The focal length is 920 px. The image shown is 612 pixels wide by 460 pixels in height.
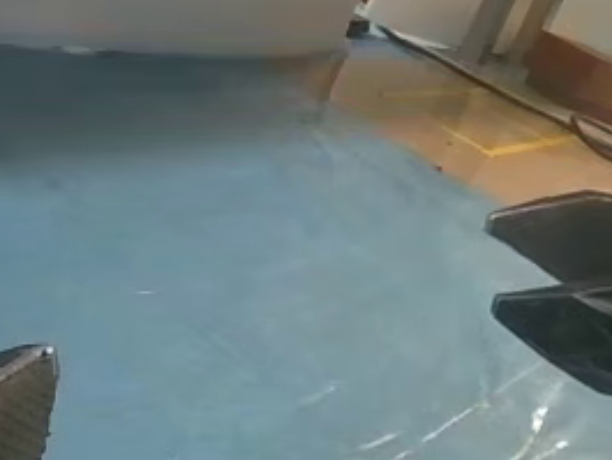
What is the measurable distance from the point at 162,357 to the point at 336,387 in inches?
2.77

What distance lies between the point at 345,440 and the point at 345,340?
0.078 metres

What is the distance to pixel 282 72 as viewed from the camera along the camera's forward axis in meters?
0.827

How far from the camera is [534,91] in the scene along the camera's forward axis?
121.6 centimetres

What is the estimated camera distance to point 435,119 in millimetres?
872

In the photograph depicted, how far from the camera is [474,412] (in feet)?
1.257

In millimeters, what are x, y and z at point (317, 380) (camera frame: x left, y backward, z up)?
(-5, -359, -60)

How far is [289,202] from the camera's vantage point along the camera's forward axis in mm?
540

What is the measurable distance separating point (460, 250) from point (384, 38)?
600 millimetres

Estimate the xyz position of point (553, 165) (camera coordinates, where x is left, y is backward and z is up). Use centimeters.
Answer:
(-23.3, -87.9, 6.0)

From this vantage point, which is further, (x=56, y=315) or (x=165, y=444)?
(x=56, y=315)

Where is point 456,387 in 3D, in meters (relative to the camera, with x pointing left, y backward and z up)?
(-0.065, -0.397, -0.069)

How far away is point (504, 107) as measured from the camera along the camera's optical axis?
1.048 metres

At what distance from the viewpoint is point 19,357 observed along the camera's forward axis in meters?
0.096

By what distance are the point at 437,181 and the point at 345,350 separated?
316mm

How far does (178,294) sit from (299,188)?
7.74 inches

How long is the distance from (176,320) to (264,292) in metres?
0.061

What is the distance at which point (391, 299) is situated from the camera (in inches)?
18.10

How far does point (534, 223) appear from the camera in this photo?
0.260 meters
